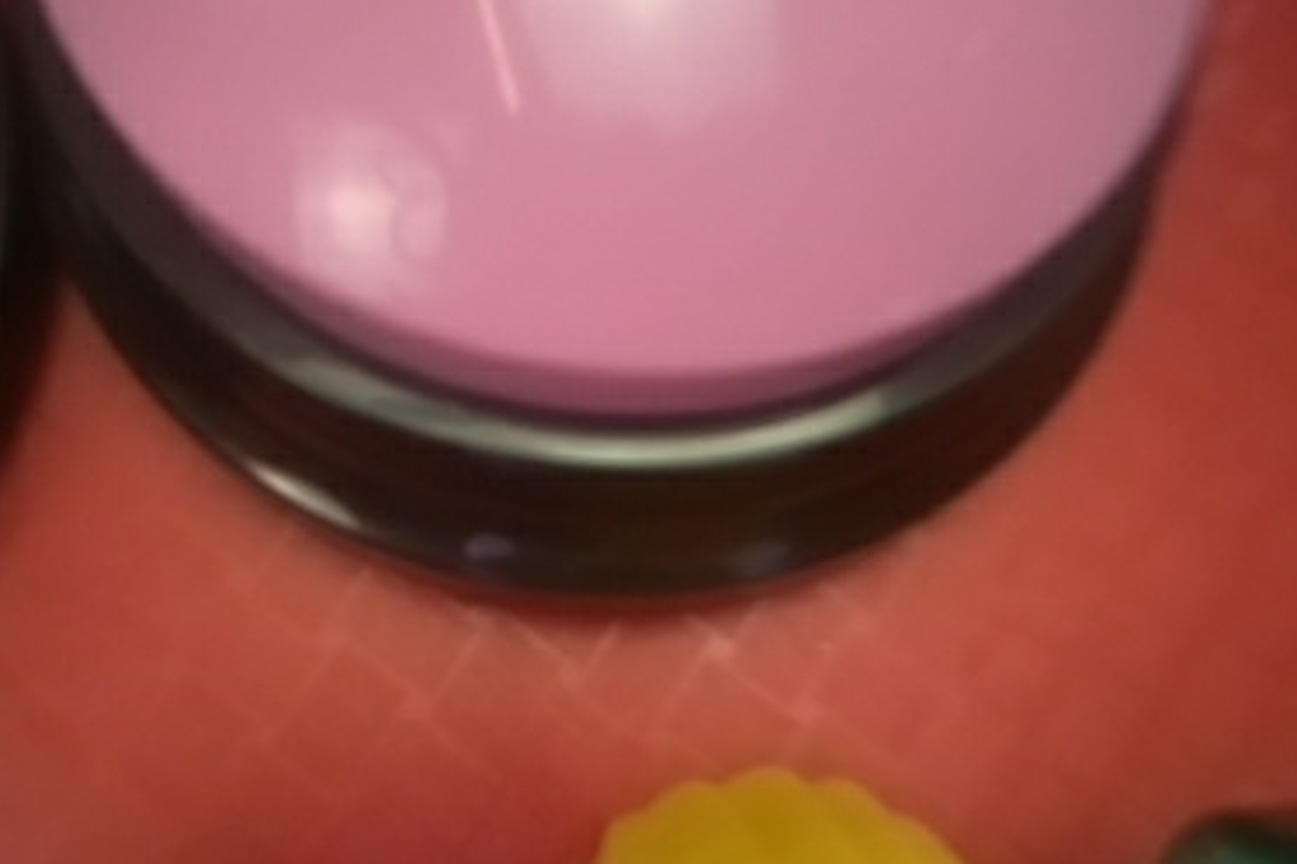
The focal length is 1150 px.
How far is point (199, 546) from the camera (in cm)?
8.5
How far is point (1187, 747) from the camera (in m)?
0.095
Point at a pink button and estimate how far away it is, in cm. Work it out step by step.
Pixel: (625, 71)
Opposite edges: (78, 74), (1180, 74)
Apparent span = 1180 - 78 = 1102 px
Physical span: about 6.1 cm
Distance = focal length * physical span / apparent span = 1150 * 6.1 / 1102 = 6.4 cm
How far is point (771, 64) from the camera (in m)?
0.061
